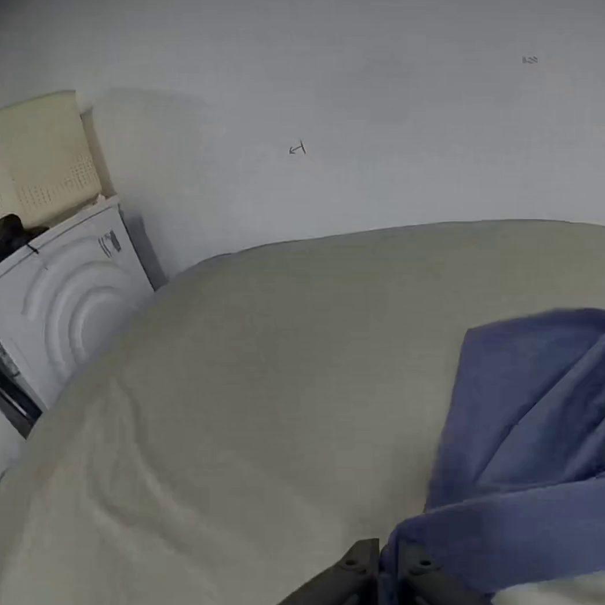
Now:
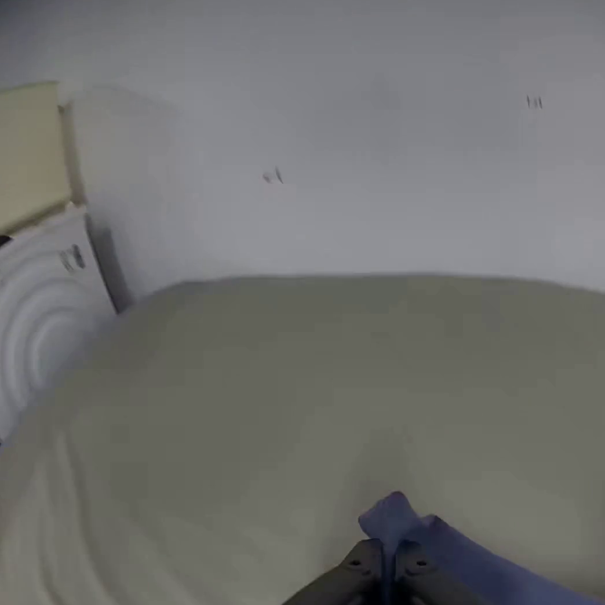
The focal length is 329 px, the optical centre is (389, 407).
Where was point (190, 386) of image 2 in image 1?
[238, 320]
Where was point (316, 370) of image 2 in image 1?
[356, 292]
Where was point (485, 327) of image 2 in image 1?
[509, 253]
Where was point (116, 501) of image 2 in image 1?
[168, 414]
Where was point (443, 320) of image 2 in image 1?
[469, 251]
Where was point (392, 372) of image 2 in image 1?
[428, 287]
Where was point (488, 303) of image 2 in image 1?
[510, 238]
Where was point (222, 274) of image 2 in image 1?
[253, 244]
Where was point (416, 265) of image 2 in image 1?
[438, 216]
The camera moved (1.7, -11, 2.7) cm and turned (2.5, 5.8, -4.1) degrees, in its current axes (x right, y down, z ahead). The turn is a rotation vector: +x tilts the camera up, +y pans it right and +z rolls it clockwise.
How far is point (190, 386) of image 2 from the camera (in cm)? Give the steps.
In image 1: (238, 320)
Lens distortion: too large to triangulate
Depth ≈ 45.1 cm
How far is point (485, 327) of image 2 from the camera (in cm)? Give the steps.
In image 1: (509, 253)
Lens distortion: too large to triangulate
Depth ≈ 56.3 cm
